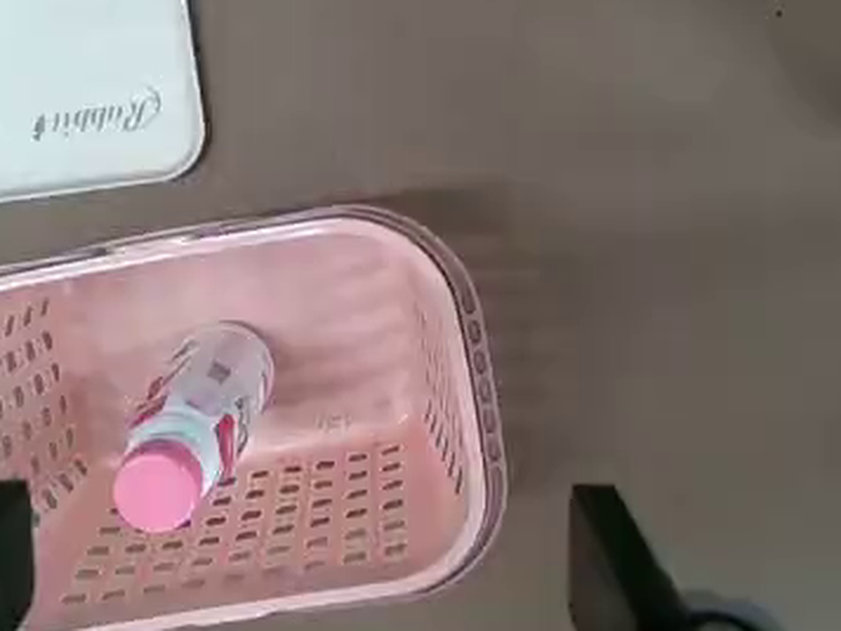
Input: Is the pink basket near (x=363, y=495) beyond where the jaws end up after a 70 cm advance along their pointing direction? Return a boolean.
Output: False
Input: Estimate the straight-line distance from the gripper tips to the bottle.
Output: Around 31.0 cm
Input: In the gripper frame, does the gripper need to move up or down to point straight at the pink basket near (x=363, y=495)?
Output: Down
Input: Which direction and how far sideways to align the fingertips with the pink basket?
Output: 0.7 cm to the right
